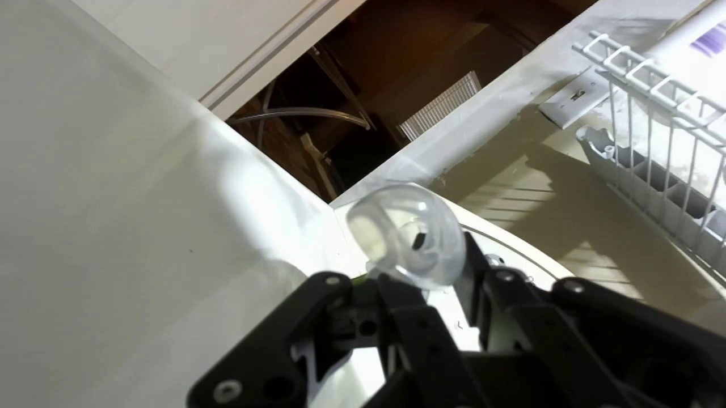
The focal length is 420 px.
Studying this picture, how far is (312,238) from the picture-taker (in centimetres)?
33.9

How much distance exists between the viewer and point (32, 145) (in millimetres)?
159

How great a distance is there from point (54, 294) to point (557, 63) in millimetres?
843

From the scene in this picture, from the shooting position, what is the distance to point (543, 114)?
0.747 metres

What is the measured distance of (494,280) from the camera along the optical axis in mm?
124

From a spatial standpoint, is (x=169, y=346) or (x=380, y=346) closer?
(x=380, y=346)

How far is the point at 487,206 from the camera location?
28.49 inches

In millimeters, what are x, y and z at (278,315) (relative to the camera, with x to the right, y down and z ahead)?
(-23, 28, 107)

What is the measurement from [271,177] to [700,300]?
1.829ft

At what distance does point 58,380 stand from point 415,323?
10.1cm

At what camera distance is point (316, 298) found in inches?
4.47

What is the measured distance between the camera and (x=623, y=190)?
23.94 inches

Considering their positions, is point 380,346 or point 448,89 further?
point 448,89

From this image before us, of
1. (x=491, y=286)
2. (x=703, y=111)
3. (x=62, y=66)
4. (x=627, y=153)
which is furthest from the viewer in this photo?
(x=627, y=153)

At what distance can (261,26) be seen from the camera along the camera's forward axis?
1392 millimetres

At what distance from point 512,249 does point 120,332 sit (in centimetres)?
32.2

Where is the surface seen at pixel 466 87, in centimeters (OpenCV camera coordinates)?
(98.7, -117.7, 409.3)
